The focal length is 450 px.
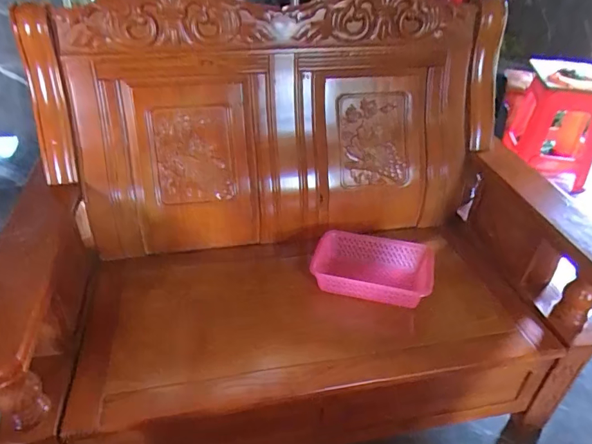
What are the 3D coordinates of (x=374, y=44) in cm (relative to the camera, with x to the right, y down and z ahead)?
(20.1, -45.7, 116.2)

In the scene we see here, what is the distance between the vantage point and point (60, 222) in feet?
3.73

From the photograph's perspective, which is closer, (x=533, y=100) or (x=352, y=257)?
(x=352, y=257)

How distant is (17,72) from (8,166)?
0.31m

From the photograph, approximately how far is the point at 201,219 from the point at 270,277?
238 mm

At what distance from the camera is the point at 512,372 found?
1060 mm

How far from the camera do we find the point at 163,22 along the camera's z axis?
3.178 feet

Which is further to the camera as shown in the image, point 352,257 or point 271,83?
point 352,257

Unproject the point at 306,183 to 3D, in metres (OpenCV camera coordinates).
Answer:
(0.029, -0.109, 1.255)

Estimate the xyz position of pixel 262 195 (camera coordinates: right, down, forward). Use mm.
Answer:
(-92, -74, 1244)

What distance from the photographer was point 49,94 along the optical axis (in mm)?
1124

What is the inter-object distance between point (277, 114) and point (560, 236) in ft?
2.48

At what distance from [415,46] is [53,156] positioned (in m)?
1.04

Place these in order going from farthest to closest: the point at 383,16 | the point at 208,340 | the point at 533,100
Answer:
the point at 533,100 > the point at 383,16 > the point at 208,340

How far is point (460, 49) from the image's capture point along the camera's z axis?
1298mm

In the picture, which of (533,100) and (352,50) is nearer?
(352,50)

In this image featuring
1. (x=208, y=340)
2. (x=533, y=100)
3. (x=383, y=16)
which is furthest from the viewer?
(x=533, y=100)

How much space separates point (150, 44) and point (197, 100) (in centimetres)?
16.4

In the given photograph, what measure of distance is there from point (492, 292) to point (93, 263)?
106.6cm

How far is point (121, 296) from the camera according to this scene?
110.6 centimetres

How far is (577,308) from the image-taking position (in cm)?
107.9

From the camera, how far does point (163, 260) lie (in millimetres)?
1223

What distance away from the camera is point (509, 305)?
1193 millimetres
